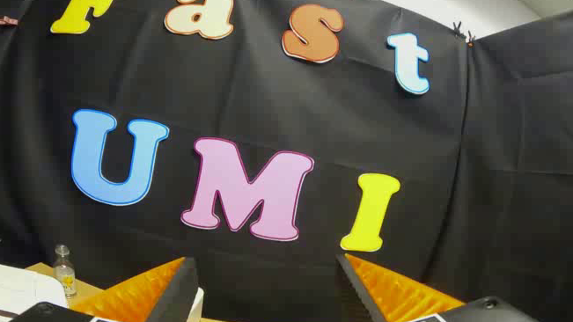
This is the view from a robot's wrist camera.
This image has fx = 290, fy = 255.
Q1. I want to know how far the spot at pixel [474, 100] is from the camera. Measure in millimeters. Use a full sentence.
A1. From the lens, the spot at pixel [474, 100] is about 956 mm away.

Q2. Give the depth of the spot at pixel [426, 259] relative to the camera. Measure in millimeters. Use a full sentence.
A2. Measured from the camera, the spot at pixel [426, 259] is 964 mm away.

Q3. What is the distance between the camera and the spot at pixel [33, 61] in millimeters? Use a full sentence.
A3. The spot at pixel [33, 61] appears at a camera distance of 583 mm.

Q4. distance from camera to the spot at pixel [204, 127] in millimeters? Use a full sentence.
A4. The spot at pixel [204, 127] sits 814 mm from the camera.

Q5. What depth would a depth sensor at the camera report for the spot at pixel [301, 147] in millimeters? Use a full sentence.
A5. The photo places the spot at pixel [301, 147] at a depth of 866 mm.

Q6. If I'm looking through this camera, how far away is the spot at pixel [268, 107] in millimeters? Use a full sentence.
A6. The distance from the camera to the spot at pixel [268, 107] is 844 mm.

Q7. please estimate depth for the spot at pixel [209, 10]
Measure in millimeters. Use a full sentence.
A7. Along the camera's viewing axis, the spot at pixel [209, 10] is 804 mm out.

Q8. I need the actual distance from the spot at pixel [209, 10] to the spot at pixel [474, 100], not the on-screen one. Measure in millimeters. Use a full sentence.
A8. distance from the spot at pixel [209, 10] to the spot at pixel [474, 100] is roughly 1101 mm

